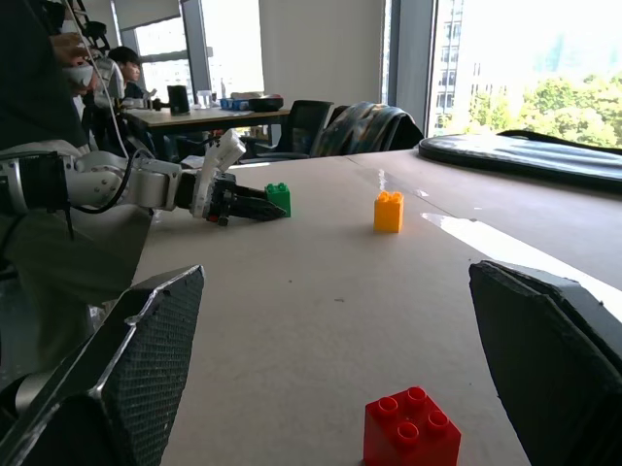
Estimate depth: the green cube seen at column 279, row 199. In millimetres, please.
504 millimetres
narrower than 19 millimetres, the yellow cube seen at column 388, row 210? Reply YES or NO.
NO
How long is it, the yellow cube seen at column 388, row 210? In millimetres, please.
48 millimetres
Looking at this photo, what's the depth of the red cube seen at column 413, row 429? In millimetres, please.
161 millimetres
